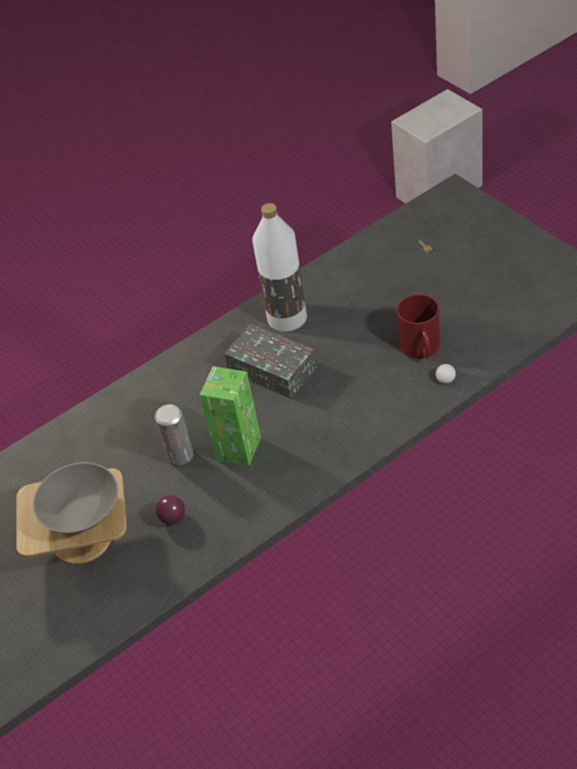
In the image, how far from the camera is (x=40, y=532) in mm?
2161

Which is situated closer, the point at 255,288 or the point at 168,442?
the point at 168,442

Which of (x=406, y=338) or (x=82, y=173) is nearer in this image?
(x=406, y=338)

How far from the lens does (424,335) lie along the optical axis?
2.38 metres

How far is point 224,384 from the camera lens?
2.21 meters

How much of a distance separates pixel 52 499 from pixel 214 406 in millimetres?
348

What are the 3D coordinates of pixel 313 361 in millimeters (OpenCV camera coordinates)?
(53, -48, 2458)

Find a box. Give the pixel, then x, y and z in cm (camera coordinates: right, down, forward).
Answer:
[271,360], at (-3.5, -4.9, 243.0)

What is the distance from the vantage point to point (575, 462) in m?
3.25

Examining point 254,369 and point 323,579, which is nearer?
point 254,369

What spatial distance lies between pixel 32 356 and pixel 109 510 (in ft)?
5.73

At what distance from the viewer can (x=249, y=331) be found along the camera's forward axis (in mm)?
2496

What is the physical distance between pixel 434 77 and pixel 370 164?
1.883ft

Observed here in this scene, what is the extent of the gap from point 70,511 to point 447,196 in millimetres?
1218

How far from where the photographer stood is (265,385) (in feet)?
8.05

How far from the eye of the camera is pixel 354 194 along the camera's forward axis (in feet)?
13.59

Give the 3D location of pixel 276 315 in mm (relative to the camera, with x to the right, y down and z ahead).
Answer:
(-25, -150, 2534)

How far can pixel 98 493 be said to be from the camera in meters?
2.20
